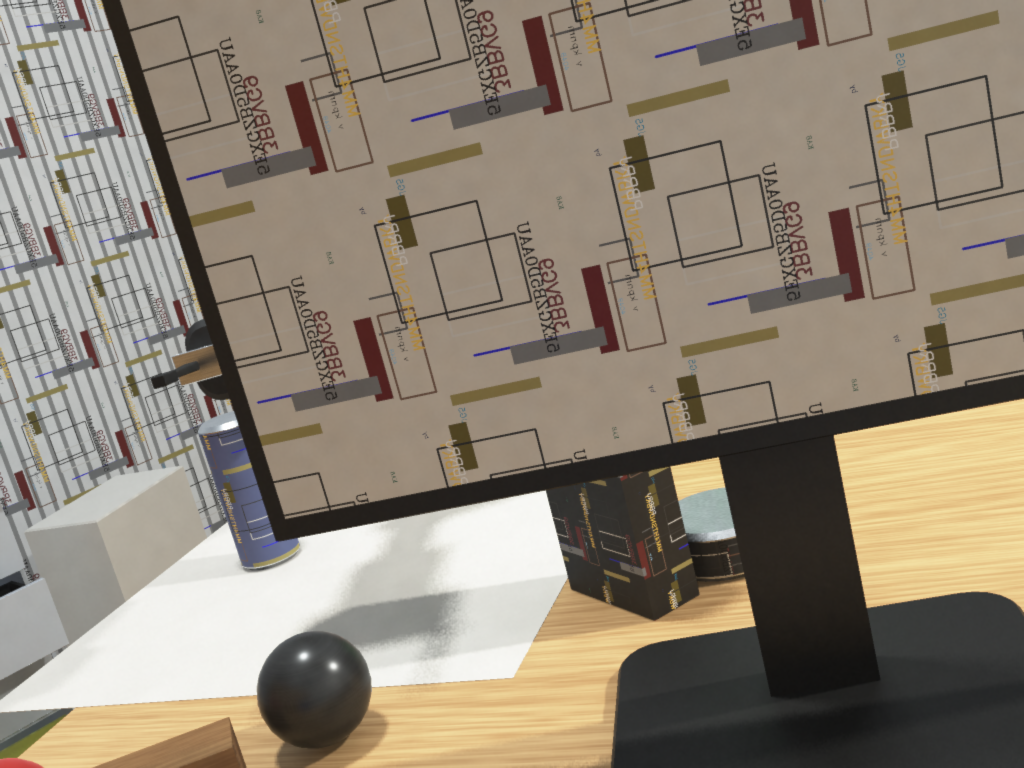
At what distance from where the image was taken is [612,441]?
0.542 metres

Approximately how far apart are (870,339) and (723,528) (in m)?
0.250

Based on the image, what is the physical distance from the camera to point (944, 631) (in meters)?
0.596

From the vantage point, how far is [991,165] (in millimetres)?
486

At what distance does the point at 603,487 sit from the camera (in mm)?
706

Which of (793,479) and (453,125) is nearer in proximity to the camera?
(453,125)

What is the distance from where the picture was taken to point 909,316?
50.7cm

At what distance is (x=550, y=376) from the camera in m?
0.537

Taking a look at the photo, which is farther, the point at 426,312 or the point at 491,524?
the point at 491,524

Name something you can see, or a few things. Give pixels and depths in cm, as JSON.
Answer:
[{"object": "can", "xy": [242, 495], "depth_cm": 96.1}]

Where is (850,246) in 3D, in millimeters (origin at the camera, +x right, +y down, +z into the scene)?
(151, -61, 503)

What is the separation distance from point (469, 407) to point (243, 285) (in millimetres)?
124

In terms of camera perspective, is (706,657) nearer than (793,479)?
No

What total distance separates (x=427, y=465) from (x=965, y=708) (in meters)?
0.279

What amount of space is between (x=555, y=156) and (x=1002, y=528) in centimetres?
40.5

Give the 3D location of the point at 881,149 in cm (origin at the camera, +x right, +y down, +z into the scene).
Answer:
(16.0, -10.2, 49.0)

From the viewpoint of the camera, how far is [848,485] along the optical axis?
0.841 meters

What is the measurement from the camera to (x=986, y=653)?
0.567 meters
